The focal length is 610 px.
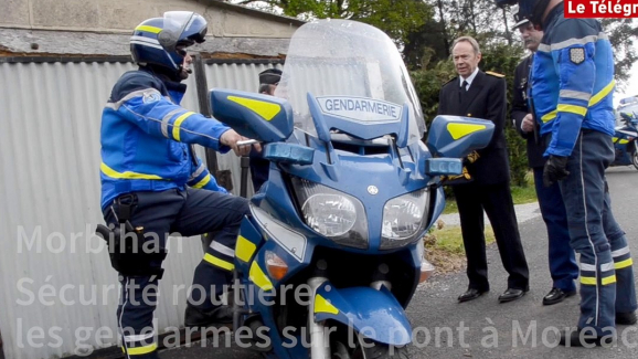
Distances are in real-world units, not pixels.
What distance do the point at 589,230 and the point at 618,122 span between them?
491 inches

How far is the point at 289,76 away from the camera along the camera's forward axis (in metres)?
3.10

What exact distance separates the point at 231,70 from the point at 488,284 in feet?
9.26

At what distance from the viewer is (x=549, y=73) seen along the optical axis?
13.6ft

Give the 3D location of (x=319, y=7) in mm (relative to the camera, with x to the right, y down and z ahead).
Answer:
(23, -6227, 22169)

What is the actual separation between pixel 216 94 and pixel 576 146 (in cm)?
230

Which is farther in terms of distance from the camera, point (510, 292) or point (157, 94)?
point (510, 292)

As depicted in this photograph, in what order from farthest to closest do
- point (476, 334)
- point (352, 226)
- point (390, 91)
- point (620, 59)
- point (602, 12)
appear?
point (620, 59) > point (602, 12) > point (476, 334) > point (390, 91) > point (352, 226)

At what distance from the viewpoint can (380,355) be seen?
7.90ft

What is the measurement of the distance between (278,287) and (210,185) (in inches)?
55.0

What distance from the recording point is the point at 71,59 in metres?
4.45

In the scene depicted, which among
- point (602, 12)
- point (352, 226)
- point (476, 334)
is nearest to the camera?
point (352, 226)

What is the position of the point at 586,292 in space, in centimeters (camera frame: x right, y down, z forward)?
(161, 68, 362)

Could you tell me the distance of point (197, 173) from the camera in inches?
153

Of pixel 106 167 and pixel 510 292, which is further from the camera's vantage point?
pixel 510 292

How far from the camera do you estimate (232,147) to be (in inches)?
104

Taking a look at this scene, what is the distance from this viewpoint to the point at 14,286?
13.5 feet

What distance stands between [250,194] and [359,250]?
276 centimetres

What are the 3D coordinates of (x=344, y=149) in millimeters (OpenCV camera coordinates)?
(115, -132, 2701)

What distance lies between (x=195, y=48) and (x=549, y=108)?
9.46 ft

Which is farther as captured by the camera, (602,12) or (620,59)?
(620,59)

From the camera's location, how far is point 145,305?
3.23 m

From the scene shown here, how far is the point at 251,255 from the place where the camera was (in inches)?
117
